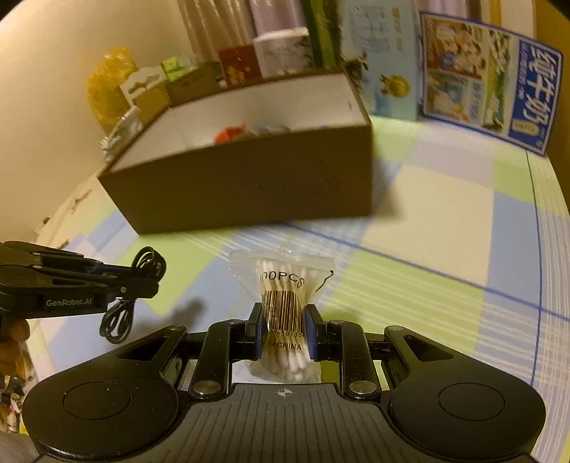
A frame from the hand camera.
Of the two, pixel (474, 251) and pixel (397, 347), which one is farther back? pixel (474, 251)
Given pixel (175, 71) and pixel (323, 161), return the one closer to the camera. pixel (323, 161)
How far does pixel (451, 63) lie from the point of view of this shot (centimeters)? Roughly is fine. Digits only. 32
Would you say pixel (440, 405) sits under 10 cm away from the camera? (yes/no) Yes.
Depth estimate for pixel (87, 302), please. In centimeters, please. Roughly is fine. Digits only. 13
